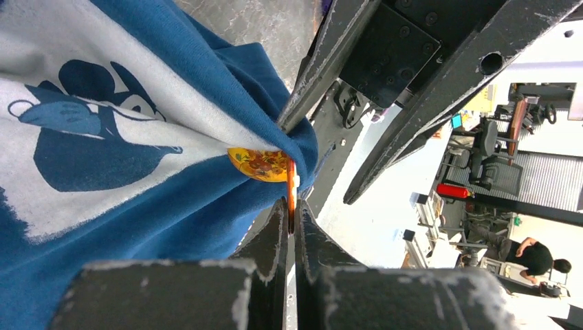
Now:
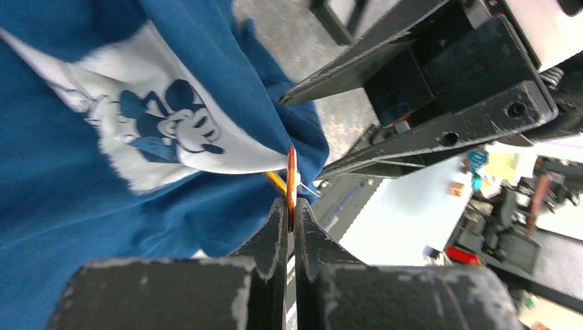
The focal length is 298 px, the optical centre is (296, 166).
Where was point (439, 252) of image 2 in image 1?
[427, 196]
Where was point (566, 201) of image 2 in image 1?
[544, 120]
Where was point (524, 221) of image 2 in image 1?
[505, 147]
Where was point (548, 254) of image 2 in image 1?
[531, 174]
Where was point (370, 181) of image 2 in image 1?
[343, 142]
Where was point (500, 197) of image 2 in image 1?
[481, 128]
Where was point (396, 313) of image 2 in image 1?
on the gripper
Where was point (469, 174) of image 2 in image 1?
hidden
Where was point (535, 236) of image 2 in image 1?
[518, 159]
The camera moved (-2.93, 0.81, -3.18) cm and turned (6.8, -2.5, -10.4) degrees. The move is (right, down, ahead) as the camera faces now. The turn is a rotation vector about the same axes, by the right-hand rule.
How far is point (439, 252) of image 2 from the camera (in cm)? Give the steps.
Match in image 1: (427, 196)
Lens distortion: small
Corrected for the turn = (427, 196) rotated by (-6.8, 2.5, 10.4) degrees = (435, 259)
Shift in y = 259 - 252 = 7 px, too small to triangulate
Estimated depth ≈ 84.5 cm
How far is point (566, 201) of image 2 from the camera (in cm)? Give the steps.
Match in image 1: (544, 120)
Lens distortion: small
Corrected for the turn = (544, 120) rotated by (-6.8, 2.5, 10.4) degrees = (567, 203)
Shift in y = 203 - 201 = 2 px, too small to triangulate
Estimated depth ≈ 382.6 cm
